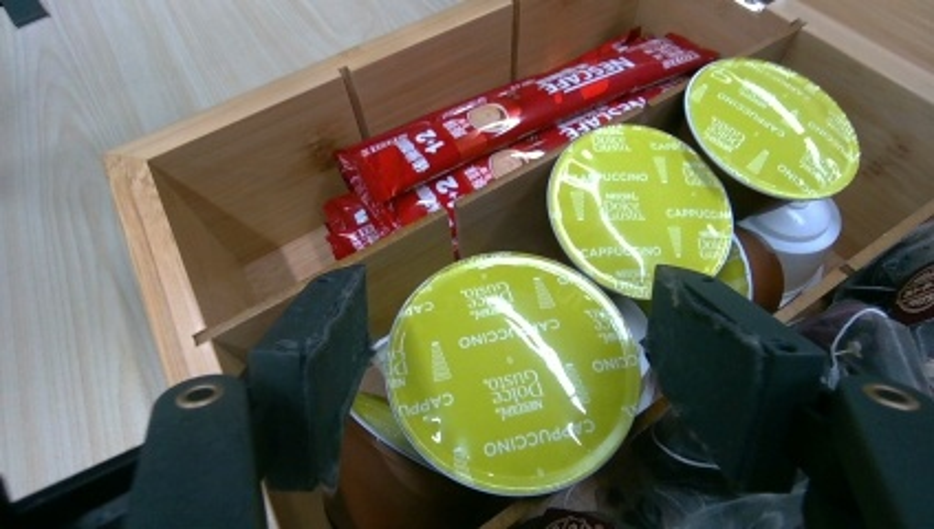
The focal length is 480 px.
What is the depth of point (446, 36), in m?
0.17
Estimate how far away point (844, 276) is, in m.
0.11
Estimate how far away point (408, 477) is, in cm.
11.4
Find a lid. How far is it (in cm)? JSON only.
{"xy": [514, 358], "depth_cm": 9.9}
